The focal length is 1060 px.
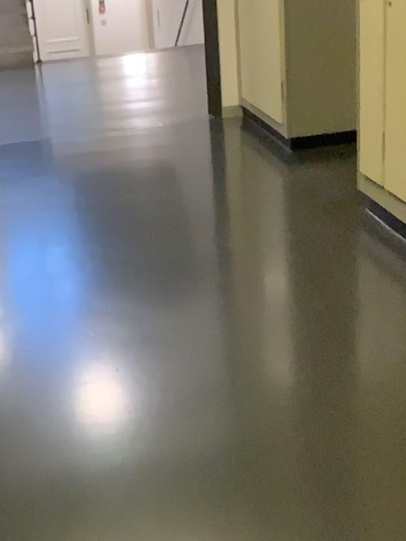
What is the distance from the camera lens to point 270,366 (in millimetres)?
3542

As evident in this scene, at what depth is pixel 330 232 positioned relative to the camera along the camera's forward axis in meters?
4.92

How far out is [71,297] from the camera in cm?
428

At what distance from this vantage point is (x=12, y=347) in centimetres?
384

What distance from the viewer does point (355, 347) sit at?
3.64 metres

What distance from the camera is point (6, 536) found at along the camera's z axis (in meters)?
2.66

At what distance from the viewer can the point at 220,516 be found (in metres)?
2.70

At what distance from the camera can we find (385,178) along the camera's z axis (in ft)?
15.8

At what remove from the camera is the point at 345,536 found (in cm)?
257
